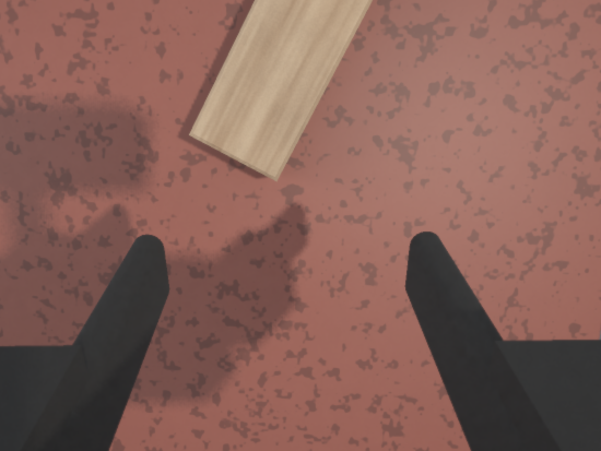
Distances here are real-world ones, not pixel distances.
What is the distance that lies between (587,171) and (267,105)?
0.154 metres

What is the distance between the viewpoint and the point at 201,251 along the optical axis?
0.235 meters

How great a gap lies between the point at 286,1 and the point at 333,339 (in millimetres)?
156

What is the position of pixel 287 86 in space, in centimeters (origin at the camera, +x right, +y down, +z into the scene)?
(-0.5, -5.5, 19.2)

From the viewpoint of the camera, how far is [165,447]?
0.832ft

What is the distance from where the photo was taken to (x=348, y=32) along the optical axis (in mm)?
188

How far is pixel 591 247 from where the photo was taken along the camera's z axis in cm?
23.7

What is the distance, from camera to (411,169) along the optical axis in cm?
22.9

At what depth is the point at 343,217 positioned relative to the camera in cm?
23.3

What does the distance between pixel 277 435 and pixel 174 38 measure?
0.202 meters

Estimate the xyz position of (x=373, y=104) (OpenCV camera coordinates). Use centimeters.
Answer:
(3.3, -5.6, 22.3)

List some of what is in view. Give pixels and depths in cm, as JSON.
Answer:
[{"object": "block", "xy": [295, 39], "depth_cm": 18.9}]

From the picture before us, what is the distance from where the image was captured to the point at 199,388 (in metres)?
0.248

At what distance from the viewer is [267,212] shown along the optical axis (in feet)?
0.760
